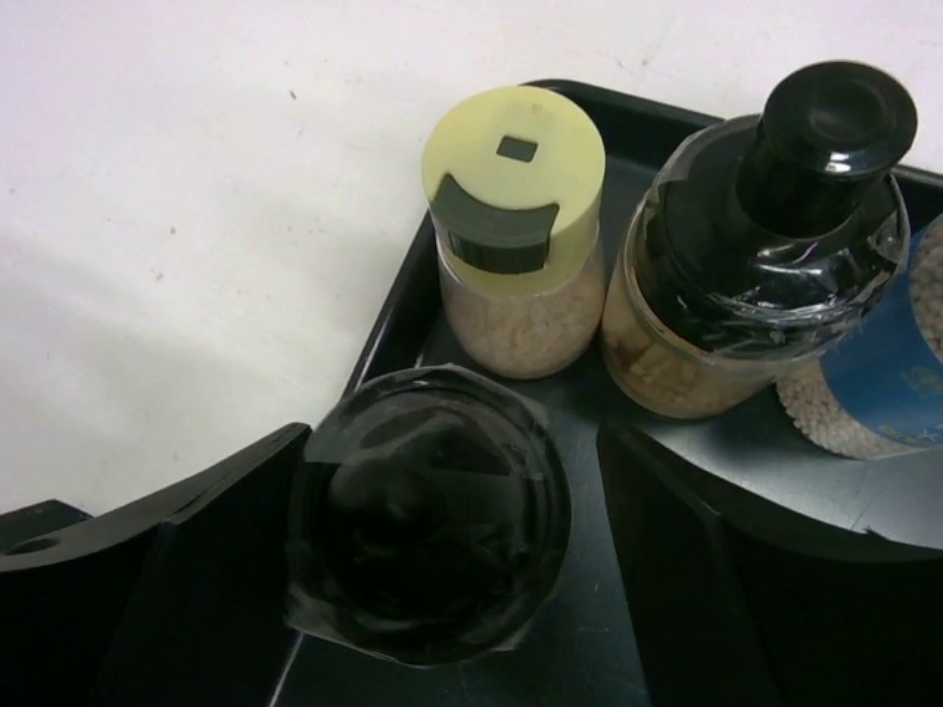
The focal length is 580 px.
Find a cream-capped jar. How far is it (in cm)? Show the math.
Location: (513, 221)
Opposite edges: (436, 232), (597, 232)
Apparent span = 597 - 436 = 161 px
Actual span ~ 4.2 cm
Distance from the camera = focal length * actual span / apparent span = 580 * 4.2 / 161 = 15.1 cm
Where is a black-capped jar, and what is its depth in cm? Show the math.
Location: (428, 508)
Opposite edges: (390, 659), (471, 369)
Apparent span = sqrt((471 - 390)**2 + (659 - 369)**2) = 301 px
Actual span ~ 6.2 cm
Distance from the camera = focal length * actual span / apparent span = 580 * 6.2 / 301 = 11.9 cm
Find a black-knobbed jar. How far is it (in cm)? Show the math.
Location: (766, 251)
Opposite edges: (675, 151), (851, 327)
Apparent span = sqrt((851 - 675)**2 + (327 - 151)**2) = 249 px
Actual span ~ 5.8 cm
Distance from the camera = focal length * actual span / apparent span = 580 * 5.8 / 249 = 13.5 cm
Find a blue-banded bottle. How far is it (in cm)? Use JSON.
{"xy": [884, 361], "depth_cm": 15.3}
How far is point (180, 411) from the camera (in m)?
0.252
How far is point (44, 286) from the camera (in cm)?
27.8
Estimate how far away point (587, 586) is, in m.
0.214
